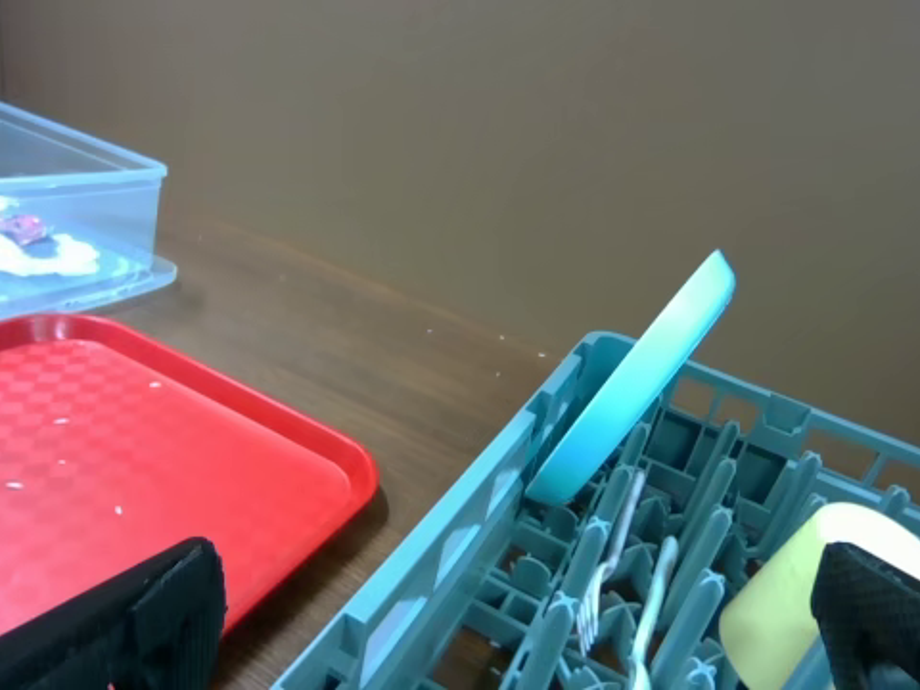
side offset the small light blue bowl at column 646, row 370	Right: 0.059 metres
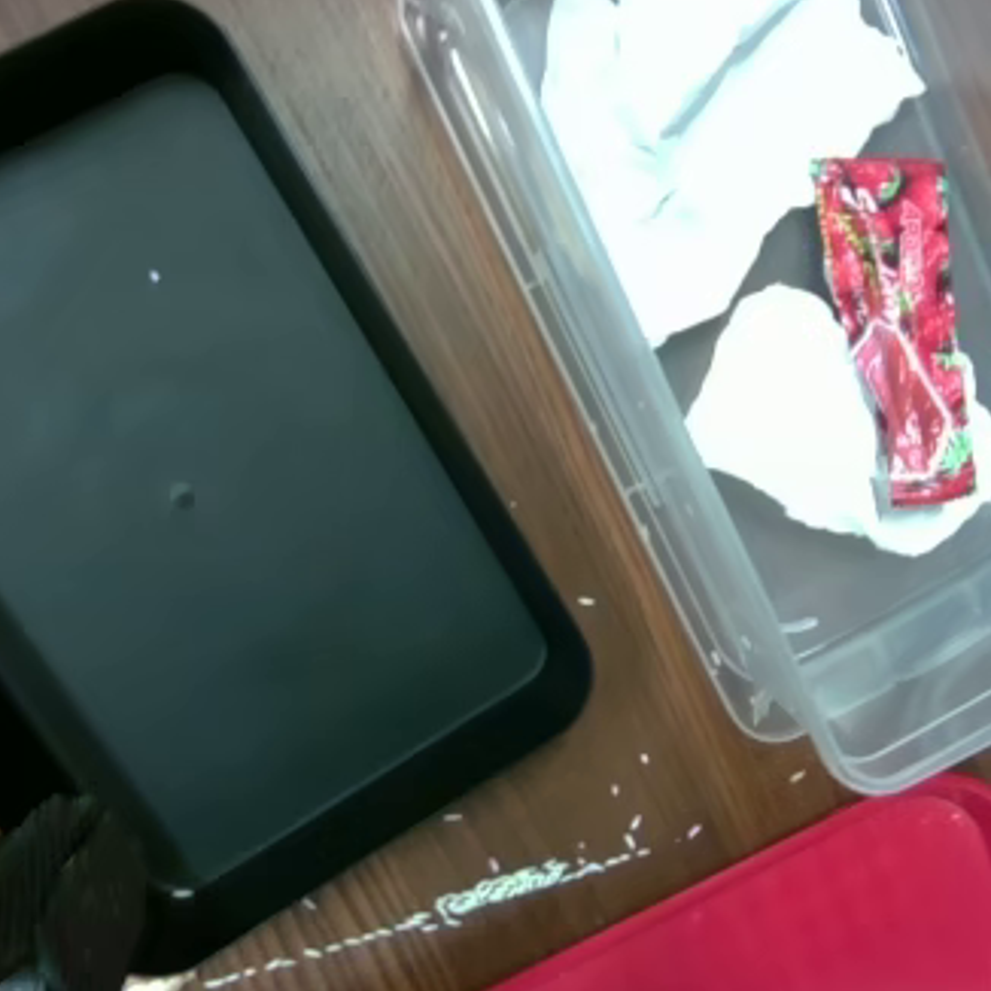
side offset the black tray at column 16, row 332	Left: 0.199 metres
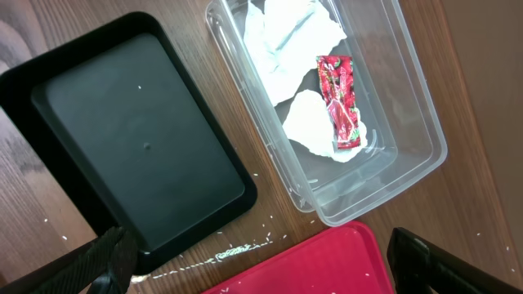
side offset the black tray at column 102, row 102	Left: 0.199 metres
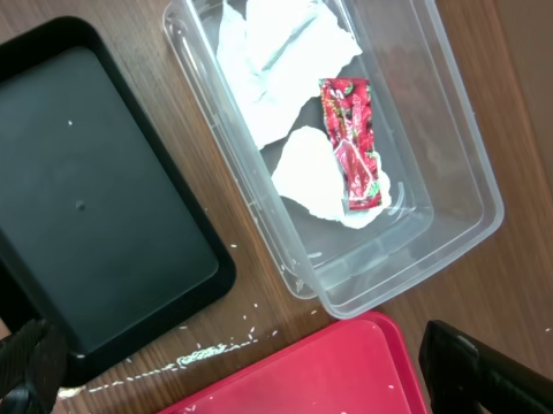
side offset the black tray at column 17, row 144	Left: 0.199 metres
